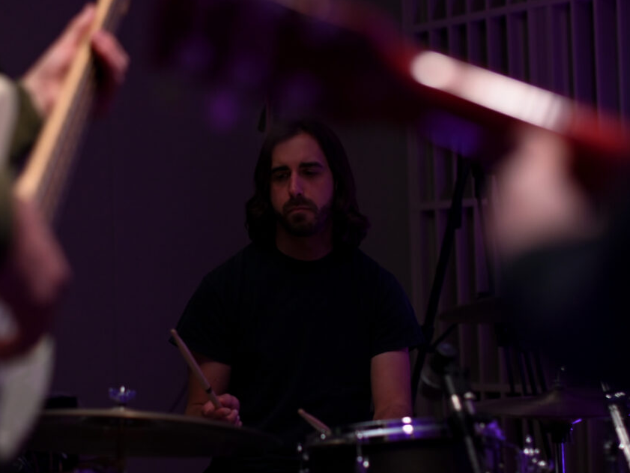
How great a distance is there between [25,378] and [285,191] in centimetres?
255

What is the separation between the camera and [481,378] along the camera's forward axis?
453 centimetres

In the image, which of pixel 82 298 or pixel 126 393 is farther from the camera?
pixel 82 298

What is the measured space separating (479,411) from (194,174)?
292cm

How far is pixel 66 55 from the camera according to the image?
4.23 feet

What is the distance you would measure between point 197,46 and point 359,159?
4.33 m

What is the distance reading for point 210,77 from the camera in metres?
0.93

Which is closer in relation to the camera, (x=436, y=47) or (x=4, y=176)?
(x=4, y=176)

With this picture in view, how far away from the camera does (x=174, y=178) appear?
5.15 metres

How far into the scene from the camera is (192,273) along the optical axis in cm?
518

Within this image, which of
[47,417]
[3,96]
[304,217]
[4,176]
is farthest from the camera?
[304,217]

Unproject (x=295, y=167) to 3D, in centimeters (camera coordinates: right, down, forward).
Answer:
(-7, -24, 357)

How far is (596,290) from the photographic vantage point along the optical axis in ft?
2.98

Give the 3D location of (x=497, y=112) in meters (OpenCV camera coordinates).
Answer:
(0.16, -0.11, 0.93)

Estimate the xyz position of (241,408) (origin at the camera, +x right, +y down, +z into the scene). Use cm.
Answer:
(-23, 55, 332)

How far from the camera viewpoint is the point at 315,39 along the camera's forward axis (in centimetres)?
89

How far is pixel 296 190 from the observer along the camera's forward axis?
348 cm

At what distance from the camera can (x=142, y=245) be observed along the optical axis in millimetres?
4990

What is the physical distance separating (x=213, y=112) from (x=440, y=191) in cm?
389

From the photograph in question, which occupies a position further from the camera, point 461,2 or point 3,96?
point 461,2

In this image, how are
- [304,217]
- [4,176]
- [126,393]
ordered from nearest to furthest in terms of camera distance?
1. [4,176]
2. [126,393]
3. [304,217]

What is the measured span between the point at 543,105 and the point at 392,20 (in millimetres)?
4157

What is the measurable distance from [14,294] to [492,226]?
10.8 ft
